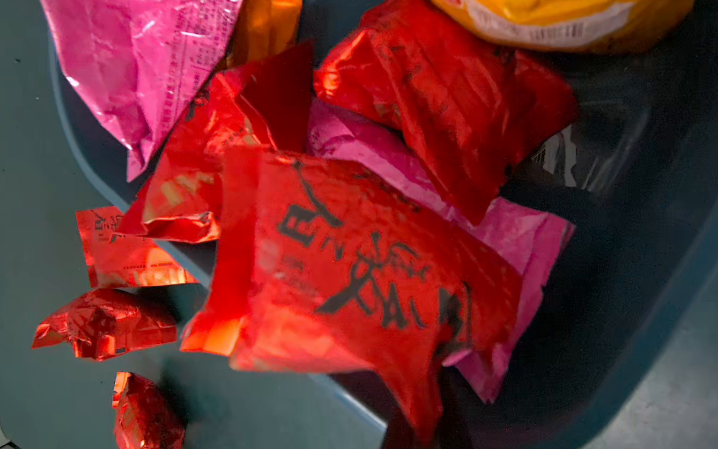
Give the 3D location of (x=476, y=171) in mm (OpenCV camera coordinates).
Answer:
(38, -16, 109)

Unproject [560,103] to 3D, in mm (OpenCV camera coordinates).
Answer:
(68, -38, 111)

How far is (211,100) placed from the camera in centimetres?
13.6

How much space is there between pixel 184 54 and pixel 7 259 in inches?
18.27

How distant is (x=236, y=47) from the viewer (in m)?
0.157

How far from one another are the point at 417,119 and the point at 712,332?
121 mm

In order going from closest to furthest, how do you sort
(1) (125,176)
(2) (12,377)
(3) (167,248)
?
(3) (167,248)
(1) (125,176)
(2) (12,377)

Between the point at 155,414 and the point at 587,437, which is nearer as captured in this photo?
the point at 587,437

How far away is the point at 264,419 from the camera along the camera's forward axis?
253 millimetres

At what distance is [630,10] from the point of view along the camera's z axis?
0.254 ft

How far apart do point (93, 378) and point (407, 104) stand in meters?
0.421

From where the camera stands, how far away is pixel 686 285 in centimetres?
6.6

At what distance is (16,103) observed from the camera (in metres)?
0.388

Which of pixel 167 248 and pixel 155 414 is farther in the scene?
pixel 155 414

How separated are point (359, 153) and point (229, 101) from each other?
0.047m

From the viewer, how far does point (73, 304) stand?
0.270 meters

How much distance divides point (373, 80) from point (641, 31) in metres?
0.078

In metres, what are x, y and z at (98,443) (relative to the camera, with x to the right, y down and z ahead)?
(-0.253, 0.200, 0.405)

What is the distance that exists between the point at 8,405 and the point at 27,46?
441mm

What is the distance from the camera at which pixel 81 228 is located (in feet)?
0.931

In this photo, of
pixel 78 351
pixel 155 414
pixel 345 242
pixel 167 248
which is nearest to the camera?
pixel 345 242

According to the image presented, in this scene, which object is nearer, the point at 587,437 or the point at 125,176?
the point at 587,437

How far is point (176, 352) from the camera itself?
0.298 metres
